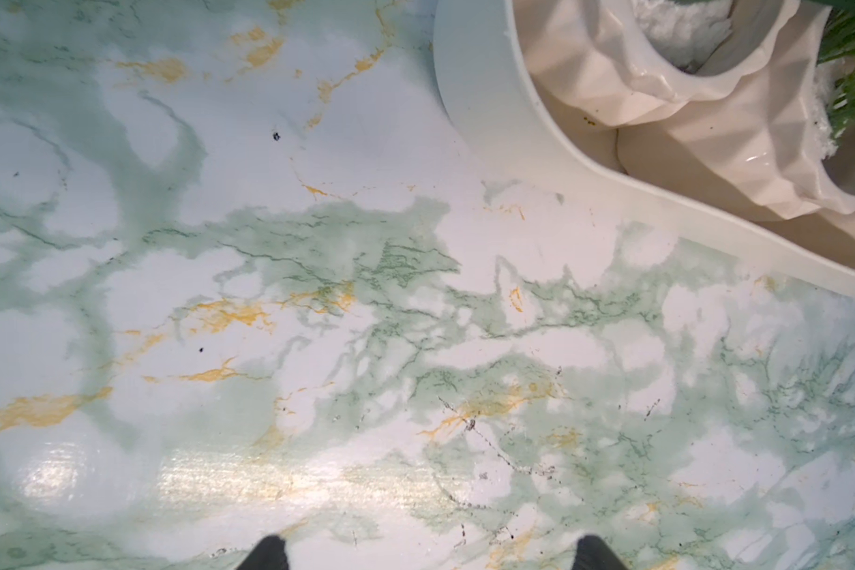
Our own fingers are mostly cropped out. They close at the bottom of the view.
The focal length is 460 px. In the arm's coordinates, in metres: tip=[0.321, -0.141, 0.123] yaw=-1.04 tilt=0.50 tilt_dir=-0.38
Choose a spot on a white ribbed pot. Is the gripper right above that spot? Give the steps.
White ribbed pot: at (593, 61)
Spot straight below the gripper: (318, 386)
Gap right in the image ≈ 0.072 m
Gap up in the image ≈ 0.109 m
Image right, in the arm's axes = (cos(yaw), sin(yaw)) = (cos(-1.04), sin(-1.04)) = (0.506, -0.862)
Image up, in the arm's axes = (-sin(yaw), cos(yaw)) = (0.862, 0.506)
Move = gap right × image right + gap up × image up = 0.072 × (0.506, -0.862) + 0.109 × (0.862, 0.506) = (0.130, -0.007) m
Target = tip + move = (0.321, -0.141) + (0.130, -0.007) = (0.451, -0.148) m
Length of the move = √(0.130² + (-0.007)²) = 0.130 m
Lined up (within 0.02 m)? 0.130 ≥ 0.02, so no
